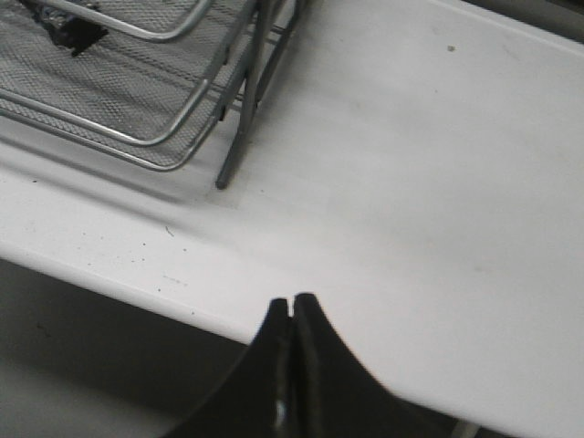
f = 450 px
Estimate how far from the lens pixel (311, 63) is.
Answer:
48.1 cm.
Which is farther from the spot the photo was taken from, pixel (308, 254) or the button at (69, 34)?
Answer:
Pixel (308, 254).
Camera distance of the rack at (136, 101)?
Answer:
41.9 cm.
